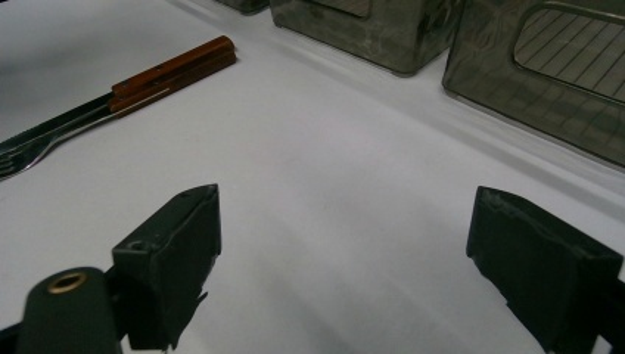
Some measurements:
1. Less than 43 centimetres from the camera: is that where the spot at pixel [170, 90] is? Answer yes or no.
Yes.
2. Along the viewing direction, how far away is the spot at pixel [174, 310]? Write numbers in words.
Seven centimetres.
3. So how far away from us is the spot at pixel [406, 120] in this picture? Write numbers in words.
Nineteen centimetres.
